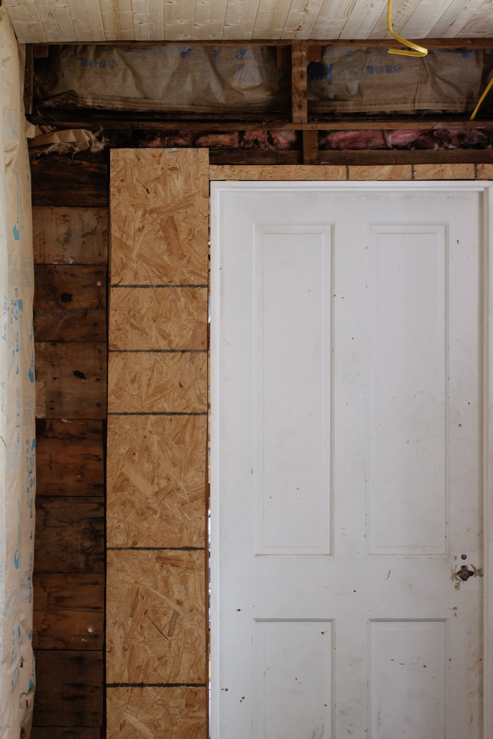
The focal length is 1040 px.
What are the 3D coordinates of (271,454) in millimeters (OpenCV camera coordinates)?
(90, 310, 3874)

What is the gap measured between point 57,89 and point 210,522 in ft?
5.64

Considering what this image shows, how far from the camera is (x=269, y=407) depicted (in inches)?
152

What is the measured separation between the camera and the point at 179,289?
381 centimetres

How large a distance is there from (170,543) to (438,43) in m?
2.12

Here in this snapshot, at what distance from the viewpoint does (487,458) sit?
3914mm

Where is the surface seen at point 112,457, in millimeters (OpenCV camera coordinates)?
(-491, 321, 3824)

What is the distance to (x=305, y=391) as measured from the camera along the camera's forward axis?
3865 mm

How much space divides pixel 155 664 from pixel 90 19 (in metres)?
2.32

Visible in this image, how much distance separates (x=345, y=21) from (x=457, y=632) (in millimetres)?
2250

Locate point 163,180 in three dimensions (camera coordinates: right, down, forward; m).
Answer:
(-0.30, -0.69, 3.80)

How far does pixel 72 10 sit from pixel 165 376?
4.37ft

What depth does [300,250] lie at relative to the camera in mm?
3849

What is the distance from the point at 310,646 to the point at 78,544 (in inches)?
36.5

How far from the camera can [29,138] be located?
12.5 ft

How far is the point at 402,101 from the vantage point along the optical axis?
3.97 meters

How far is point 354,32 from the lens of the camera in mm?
3816

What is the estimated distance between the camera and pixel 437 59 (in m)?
4.00
